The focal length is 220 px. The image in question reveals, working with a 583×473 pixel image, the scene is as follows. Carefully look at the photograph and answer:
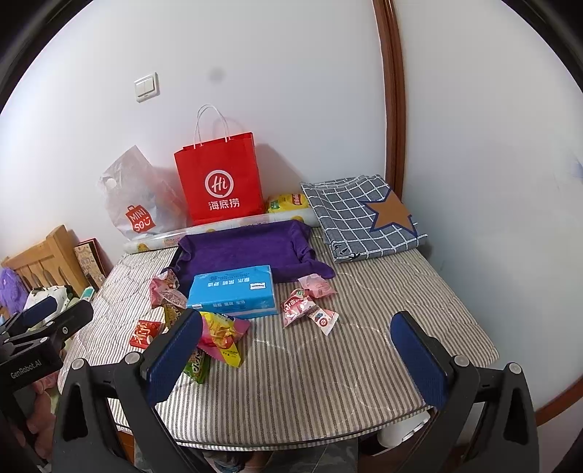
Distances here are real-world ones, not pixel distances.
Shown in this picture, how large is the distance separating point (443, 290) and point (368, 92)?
641 mm

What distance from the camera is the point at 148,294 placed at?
451 mm

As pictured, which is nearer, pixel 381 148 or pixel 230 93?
pixel 230 93

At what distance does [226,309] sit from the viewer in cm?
36.2

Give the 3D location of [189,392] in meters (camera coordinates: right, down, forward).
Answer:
(-0.163, 0.222, 0.262)

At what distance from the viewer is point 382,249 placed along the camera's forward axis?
0.500m

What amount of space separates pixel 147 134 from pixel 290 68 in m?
0.507

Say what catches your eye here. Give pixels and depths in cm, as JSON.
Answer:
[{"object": "checked folded cloth", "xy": [361, 218], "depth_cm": 58.3}, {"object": "red packet", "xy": [145, 333], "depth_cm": 32.1}, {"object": "red paper bag", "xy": [220, 178], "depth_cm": 58.4}, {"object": "blue tissue box", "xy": [233, 291], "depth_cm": 36.6}, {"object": "pink-yellow bag", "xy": [222, 337], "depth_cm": 30.2}, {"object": "purple cloth tray", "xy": [248, 251], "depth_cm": 56.1}]

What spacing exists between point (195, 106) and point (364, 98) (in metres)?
0.547

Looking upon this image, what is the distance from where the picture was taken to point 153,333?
33.5 cm

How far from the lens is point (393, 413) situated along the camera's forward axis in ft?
0.725

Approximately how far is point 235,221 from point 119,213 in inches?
15.86

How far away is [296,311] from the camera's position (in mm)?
365

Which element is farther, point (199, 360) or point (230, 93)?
point (230, 93)

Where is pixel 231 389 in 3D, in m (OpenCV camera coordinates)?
(-0.094, 0.209, 0.271)

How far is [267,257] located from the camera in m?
0.533

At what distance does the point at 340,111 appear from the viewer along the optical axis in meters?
0.621

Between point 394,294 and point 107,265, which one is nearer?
point 394,294
